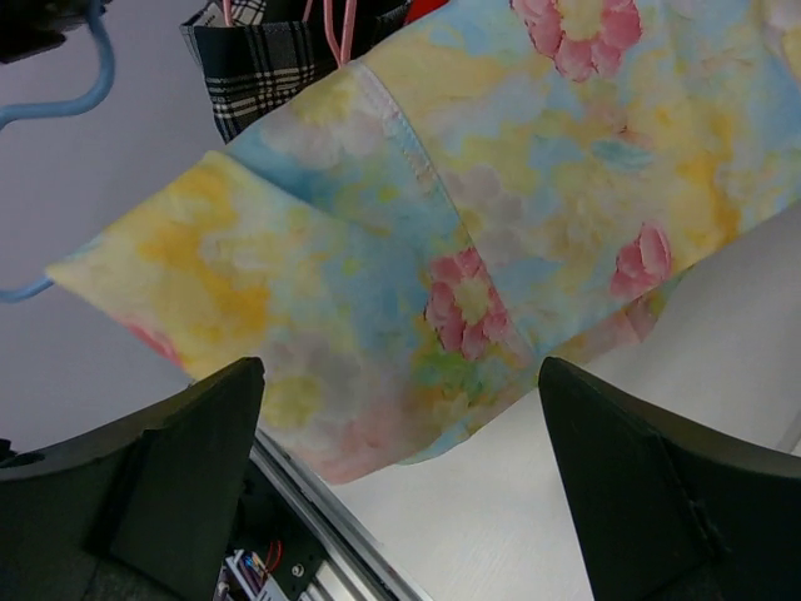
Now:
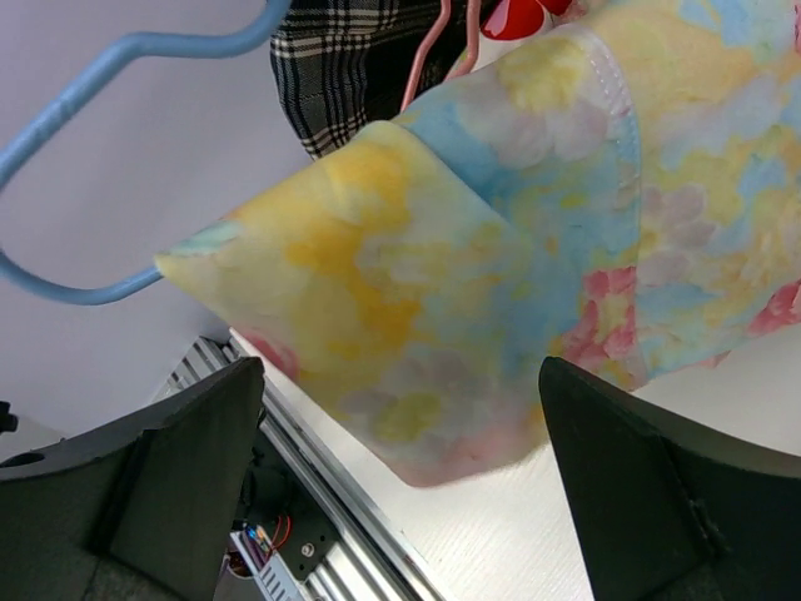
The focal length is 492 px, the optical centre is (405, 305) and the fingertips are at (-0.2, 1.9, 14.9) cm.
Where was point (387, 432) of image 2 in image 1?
[274, 416]
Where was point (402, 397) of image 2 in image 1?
[278, 381]
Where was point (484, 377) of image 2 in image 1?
[349, 355]
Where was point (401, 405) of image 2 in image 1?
[279, 388]
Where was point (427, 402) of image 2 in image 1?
[305, 386]
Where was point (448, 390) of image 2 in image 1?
[320, 372]
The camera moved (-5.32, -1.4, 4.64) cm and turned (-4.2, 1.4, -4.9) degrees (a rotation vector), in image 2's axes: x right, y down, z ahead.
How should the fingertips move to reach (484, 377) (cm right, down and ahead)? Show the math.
Same point in image 1: (349, 355)
Lens distortion: small
Without the rotation = (349, 355) rotated by (4.2, -1.4, 4.9) degrees = (335, 313)
Parallax in x = 335 - 484 = -149 px
Pixels from centre = 335 - 405 = -70 px
Depth = (focal length * move right - pixels from centre * move ahead) / parallax = (492 * (-5.32) - (-70) * 4.64) / (-149) = (-2617.44 - (-324.8)) / (-149) = -2292.64 / (-149) = 15.4 cm
Right of the camera = (x - centre x) * depth / focal length = (484 - 405) * 15.4 / 492 = 2.5 cm
Down from the camera = (y - centre y) * depth / focal length = (377 - 305) * 15.4 / 492 = 2.3 cm
Offset = (right, down, depth) - fingertips = (2.5, 2.3, 15.4) - (-0.2, 1.9, 14.9) = (2.7, 0.4, 0.5) cm
Would closing now pinch that exact spot? maybe
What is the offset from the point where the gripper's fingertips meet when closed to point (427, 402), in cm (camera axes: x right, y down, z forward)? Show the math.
Same point in image 1: (305, 386)
Lens distortion: small
Without the rotation = (305, 386) rotated by (4.2, -1.4, 4.9) degrees = (288, 340)
Parallax in x = 288 - 427 = -139 px
Pixels from centre = 288 - 405 = -117 px
Depth = (focal length * move right - pixels from centre * move ahead) / parallax = (492 * (-5.32) - (-117) * 4.64) / (-139) = (-2617.44 - (-542.88)) / (-139) = -2074.56 / (-139) = 14.9 cm
Right of the camera = (x - centre x) * depth / focal length = (427 - 405) * 14.9 / 492 = 0.7 cm
Down from the camera = (y - centre y) * depth / focal length = (402 - 305) * 14.9 / 492 = 2.9 cm
Offset = (right, down, depth) - fingertips = (0.7, 2.9, 14.9) - (-0.2, 1.9, 14.9) = (0.9, 1.0, 0.0) cm
Would closing now pinch that exact spot? yes
